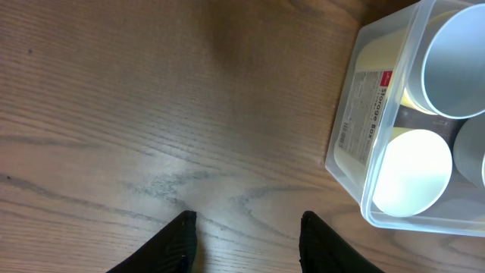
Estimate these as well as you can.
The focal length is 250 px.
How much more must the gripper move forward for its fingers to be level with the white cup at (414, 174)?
0.101m.
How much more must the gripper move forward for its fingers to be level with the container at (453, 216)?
0.125m.
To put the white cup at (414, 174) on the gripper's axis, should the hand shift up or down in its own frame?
Down.
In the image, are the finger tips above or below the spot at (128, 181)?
Below.
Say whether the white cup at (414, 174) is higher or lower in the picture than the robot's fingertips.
Higher.
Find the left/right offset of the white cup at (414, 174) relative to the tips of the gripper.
0.144m to the right.
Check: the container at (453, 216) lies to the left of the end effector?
No.
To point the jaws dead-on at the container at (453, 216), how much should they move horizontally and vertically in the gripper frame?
0.222m to the right, 0.114m down.
